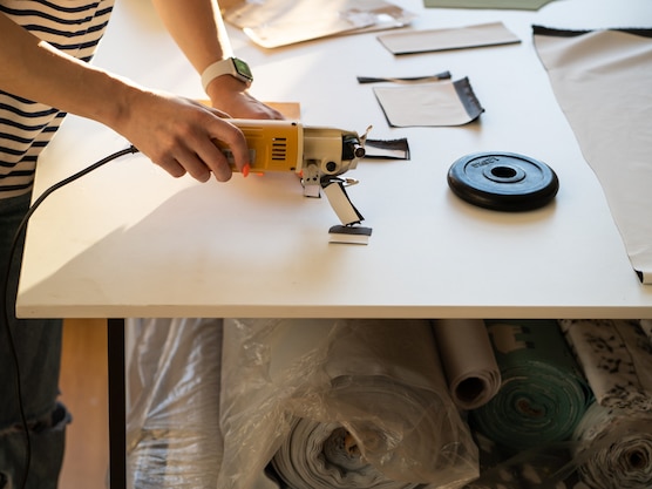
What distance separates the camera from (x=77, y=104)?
115 centimetres

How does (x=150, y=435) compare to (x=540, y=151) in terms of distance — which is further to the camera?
(x=150, y=435)

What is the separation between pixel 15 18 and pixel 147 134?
0.82ft

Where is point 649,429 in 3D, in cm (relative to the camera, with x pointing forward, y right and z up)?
(142, 51, -29)

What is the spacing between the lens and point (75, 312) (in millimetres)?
1069

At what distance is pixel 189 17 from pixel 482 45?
0.60 meters

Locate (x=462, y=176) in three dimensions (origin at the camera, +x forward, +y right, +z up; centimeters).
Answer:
(130, 20, 10)

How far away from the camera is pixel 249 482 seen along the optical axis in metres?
1.40

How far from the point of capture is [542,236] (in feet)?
4.00

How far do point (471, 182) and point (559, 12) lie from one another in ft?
2.43

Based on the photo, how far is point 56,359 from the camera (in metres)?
1.64

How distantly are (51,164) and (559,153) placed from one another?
0.78m

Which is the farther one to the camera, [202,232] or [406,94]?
[406,94]

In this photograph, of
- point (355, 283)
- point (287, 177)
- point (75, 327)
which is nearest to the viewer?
point (355, 283)

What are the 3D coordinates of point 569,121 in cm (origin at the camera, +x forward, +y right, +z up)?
(148, 40, 20)

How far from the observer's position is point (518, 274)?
1.15m

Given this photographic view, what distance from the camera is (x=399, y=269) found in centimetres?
115

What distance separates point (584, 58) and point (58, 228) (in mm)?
1022

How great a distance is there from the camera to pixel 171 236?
119cm

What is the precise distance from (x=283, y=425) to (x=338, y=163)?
1.40ft

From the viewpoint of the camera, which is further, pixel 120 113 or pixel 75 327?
pixel 75 327

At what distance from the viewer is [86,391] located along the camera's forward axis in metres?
2.31

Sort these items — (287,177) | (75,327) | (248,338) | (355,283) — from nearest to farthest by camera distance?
1. (355,283)
2. (287,177)
3. (248,338)
4. (75,327)
